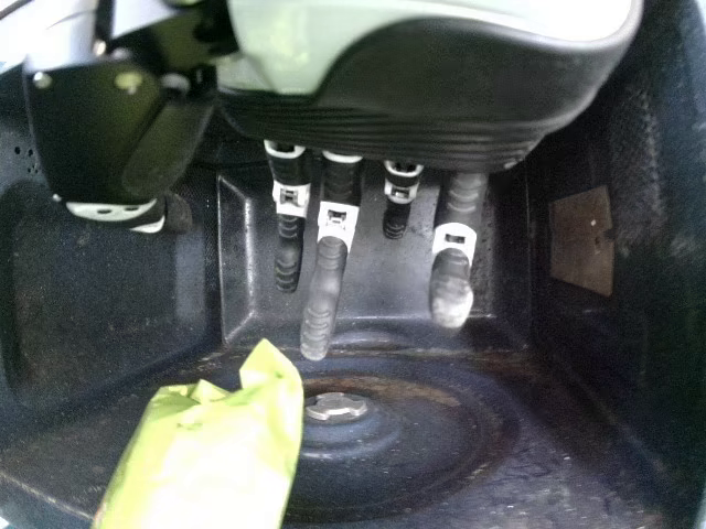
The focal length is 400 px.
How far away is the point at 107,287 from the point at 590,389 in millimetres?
332

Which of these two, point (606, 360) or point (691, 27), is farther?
point (606, 360)

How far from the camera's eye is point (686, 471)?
0.095m

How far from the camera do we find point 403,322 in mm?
414

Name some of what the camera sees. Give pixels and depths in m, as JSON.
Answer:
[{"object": "round metal hub", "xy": [337, 409], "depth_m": 0.243}]

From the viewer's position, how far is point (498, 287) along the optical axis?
1.288ft

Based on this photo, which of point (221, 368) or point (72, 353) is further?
point (221, 368)

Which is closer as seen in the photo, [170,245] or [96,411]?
[96,411]

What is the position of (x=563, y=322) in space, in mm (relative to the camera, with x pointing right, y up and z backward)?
(138, -60, -260)

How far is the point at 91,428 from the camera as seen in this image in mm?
186

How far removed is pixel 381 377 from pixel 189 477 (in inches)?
10.27

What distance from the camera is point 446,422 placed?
0.242 m

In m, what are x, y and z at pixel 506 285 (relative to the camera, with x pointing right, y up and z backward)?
(0.139, -0.048, -0.386)

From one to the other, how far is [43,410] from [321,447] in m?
0.168

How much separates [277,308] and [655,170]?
15.17 inches

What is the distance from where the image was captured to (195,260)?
0.382 metres

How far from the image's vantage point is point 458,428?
9.10 inches

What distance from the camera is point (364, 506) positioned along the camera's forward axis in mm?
149
